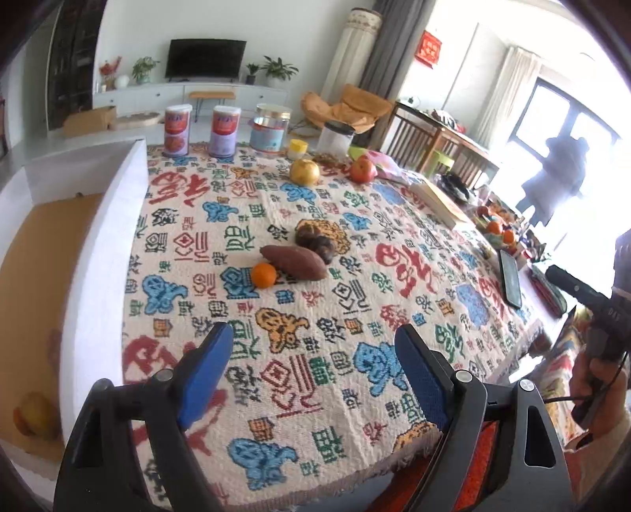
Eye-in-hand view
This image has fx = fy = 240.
If you stretched a string from the red apple @ (362, 169) straight to the brown sweet potato @ (299, 262), how long would it be? Tell me briefly.
Answer:
Around 36.9 cm.
Out of the red apple @ (362, 169) and the small orange @ (264, 272), which is closer in? Tell me briefly.
Answer:
It's the small orange.
what length is the brown sweet potato @ (299, 262)
Tell me briefly.
Answer:
About 7.1 cm, I think.
5 cm of clearance, enough for the small orange @ (264, 272)? Yes or no?
Answer:
yes
Do you know how wide the brown sweet potato @ (299, 262) is? Tell me briefly.
Answer:
About 3.8 cm across.
